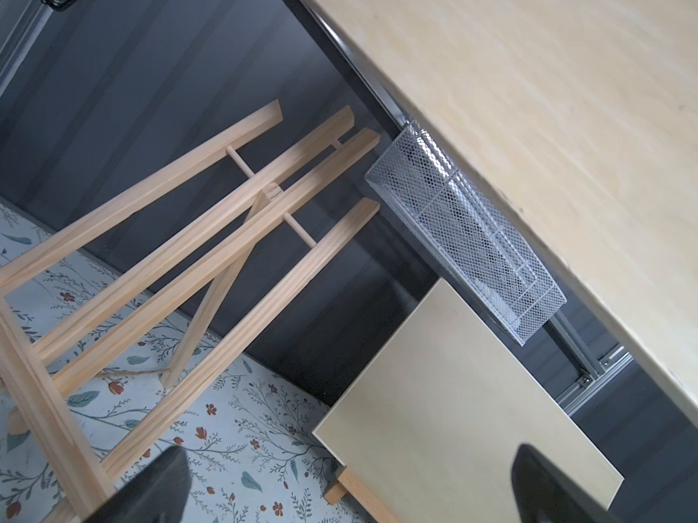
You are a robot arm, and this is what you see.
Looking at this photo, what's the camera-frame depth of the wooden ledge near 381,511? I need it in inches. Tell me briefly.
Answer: The depth is 17.5 in.
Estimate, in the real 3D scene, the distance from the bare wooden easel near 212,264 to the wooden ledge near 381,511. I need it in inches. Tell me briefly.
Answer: 15.7 in or so.
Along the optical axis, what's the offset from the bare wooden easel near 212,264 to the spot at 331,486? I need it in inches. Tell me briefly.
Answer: The spot at 331,486 is farther by 7.9 in.
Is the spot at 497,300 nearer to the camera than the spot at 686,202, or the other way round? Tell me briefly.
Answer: The spot at 686,202 is nearer.
